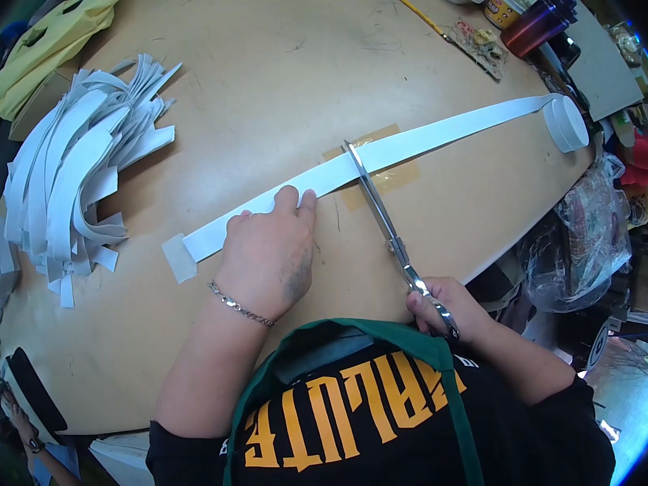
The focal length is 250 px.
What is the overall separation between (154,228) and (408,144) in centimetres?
32.2

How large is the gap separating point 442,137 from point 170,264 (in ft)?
1.22

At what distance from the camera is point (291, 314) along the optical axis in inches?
10.57

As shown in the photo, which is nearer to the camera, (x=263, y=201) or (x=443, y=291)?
(x=443, y=291)

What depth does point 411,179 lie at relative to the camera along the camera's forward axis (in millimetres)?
279

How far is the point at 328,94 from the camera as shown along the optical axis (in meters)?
0.26

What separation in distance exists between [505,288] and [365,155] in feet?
2.16

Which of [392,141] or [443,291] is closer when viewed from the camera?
[443,291]

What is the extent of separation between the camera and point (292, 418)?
170mm

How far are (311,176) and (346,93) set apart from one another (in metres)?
0.12

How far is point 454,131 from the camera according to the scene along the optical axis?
0.28m

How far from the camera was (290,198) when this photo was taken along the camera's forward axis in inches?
8.54

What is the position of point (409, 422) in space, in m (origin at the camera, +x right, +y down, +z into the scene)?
(0.066, 0.134, 0.143)

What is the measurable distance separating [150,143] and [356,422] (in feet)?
1.18

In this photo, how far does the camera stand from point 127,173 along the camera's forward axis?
23.9 centimetres

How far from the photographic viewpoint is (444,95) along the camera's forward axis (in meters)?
0.28

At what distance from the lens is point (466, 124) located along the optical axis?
281 mm

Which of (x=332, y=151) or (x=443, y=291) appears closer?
(x=443, y=291)

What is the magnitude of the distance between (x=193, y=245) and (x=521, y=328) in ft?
4.45

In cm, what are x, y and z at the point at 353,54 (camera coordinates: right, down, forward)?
(4.1, -25.1, 26.1)

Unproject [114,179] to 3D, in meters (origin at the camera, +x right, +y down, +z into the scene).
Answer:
(-0.219, -0.068, 0.186)
